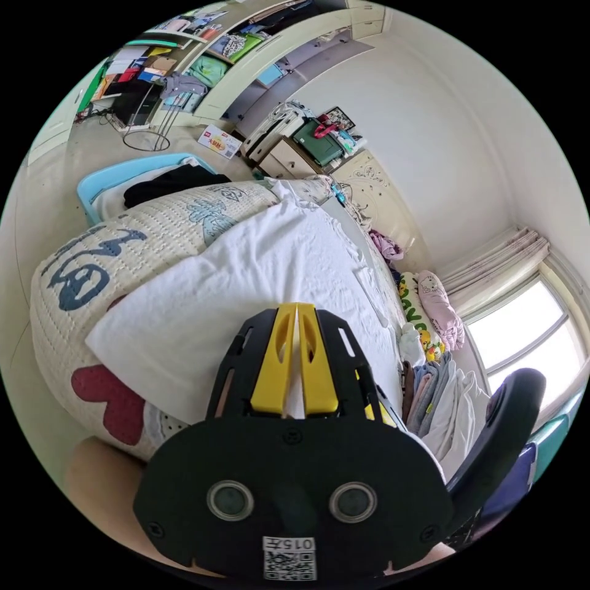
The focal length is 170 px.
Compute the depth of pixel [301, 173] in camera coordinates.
134.5 cm

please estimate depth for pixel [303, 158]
126.8 cm

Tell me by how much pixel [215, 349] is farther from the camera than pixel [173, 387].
3.4 cm

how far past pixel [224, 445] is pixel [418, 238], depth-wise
185.9 cm

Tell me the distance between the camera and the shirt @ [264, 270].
19.3 cm

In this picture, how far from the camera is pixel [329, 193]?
115.0 cm

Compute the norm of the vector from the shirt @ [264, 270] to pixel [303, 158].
165.6 cm

